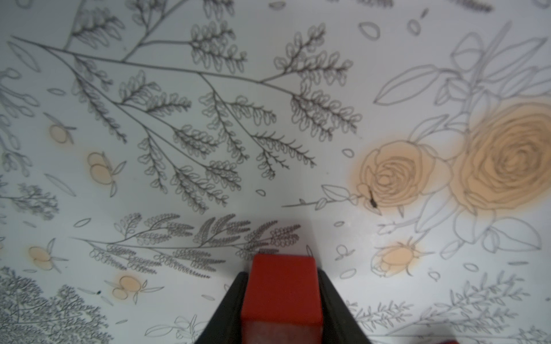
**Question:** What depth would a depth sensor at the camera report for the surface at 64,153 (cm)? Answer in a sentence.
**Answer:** The depth is 8.0 cm.

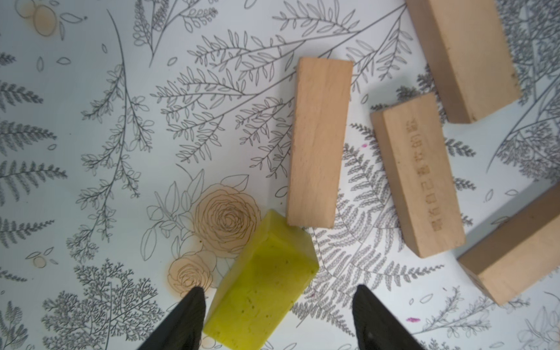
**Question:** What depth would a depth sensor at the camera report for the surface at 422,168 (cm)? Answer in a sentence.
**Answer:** The depth is 10.6 cm.

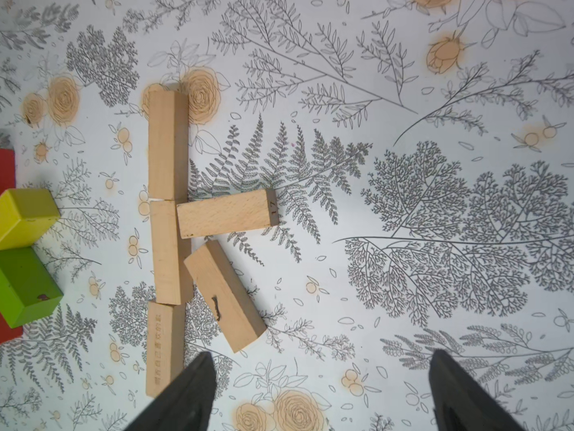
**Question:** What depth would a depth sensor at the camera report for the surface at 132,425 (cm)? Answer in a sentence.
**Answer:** The depth is 6.9 cm.

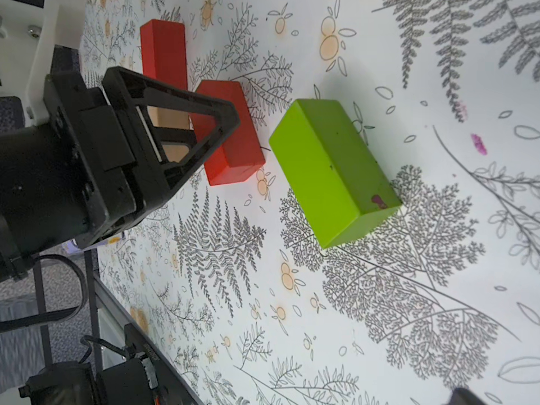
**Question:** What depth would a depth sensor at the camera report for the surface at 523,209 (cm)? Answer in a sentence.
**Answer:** The depth is 13.6 cm.

